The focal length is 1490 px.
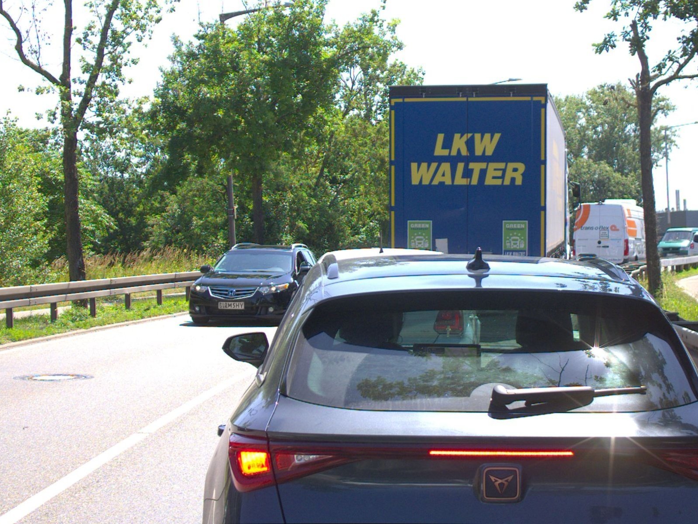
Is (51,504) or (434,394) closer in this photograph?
(434,394)

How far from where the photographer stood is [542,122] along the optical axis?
23.9m

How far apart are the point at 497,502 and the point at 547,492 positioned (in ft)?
0.48

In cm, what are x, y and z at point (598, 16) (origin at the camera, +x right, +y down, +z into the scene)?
(247, -241, 1480)

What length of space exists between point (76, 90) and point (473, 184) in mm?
8224

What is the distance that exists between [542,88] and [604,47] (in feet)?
28.0

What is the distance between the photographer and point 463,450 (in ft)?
12.6

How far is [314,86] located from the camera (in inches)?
1583

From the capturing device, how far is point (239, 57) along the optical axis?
3824cm

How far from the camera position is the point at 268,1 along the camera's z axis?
40.5 m

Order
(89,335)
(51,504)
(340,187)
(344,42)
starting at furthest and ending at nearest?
(340,187), (344,42), (89,335), (51,504)

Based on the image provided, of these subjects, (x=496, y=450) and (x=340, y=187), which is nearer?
(x=496, y=450)

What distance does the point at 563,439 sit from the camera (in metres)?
3.97

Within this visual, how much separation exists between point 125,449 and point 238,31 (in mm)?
28368

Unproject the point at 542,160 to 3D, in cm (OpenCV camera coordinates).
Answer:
(309, -161, 2392)

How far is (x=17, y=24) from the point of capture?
89.9ft

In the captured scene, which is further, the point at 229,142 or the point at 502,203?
the point at 229,142

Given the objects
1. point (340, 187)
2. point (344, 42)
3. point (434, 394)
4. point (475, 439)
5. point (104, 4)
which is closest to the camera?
point (475, 439)

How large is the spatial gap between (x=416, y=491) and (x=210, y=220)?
171 feet

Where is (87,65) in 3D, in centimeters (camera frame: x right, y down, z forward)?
(-499, -371, 2841)

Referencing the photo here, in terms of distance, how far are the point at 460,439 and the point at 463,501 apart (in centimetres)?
18

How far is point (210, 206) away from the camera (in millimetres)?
54829

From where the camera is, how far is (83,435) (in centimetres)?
1160
